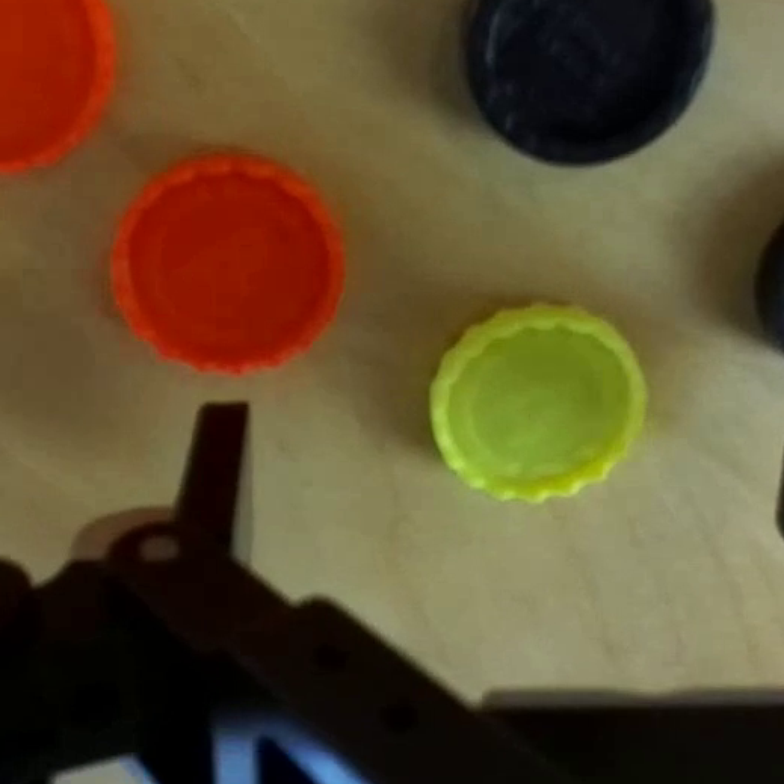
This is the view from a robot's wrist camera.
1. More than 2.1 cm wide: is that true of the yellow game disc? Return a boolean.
true
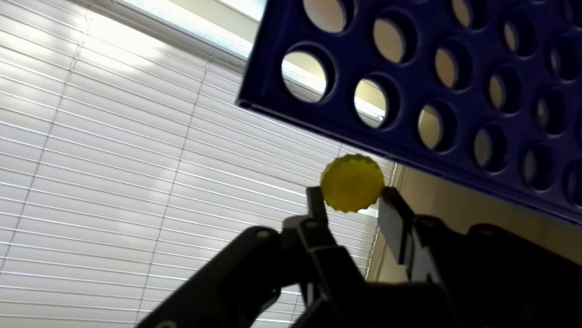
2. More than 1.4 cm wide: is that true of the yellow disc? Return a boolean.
true
